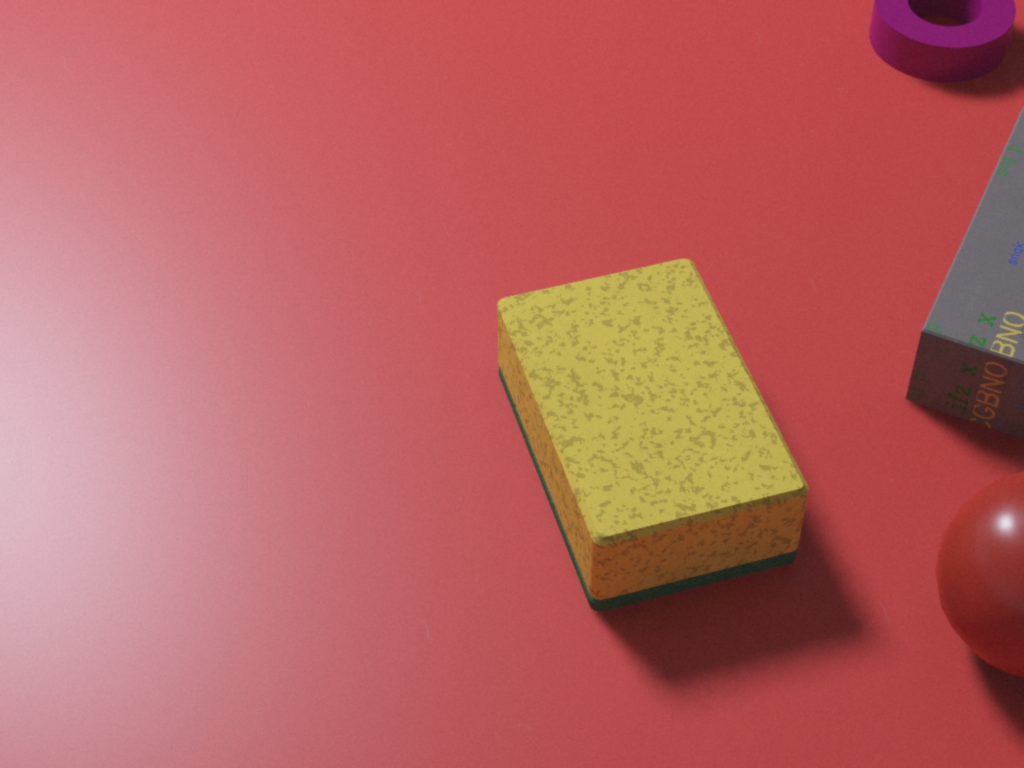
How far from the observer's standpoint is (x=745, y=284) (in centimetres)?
71.6

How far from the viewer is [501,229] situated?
2.417 feet

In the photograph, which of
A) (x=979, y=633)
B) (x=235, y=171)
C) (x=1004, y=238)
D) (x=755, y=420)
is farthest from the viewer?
(x=235, y=171)

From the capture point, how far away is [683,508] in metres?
0.594

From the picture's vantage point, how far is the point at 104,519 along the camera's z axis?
0.643m

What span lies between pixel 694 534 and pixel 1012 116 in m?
0.287

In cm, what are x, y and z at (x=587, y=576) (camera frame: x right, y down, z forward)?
(2.5, 6.3, 60.9)

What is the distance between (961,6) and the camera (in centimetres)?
81.6

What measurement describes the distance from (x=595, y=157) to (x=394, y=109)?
0.294 feet

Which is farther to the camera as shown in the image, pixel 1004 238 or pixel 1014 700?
pixel 1004 238

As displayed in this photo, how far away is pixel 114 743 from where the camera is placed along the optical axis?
1.919 feet

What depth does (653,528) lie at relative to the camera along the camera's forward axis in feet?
1.937

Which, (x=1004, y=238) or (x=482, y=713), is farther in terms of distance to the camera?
(x=1004, y=238)

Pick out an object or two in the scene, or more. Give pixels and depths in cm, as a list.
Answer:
- sponge (648,434): 61.5 cm

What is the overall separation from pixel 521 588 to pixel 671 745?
0.076m

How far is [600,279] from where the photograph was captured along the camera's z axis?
0.662 metres

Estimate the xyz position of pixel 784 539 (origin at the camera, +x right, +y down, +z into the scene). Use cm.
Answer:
(9.0, 5.2, 61.5)

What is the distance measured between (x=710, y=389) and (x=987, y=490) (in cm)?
9.8
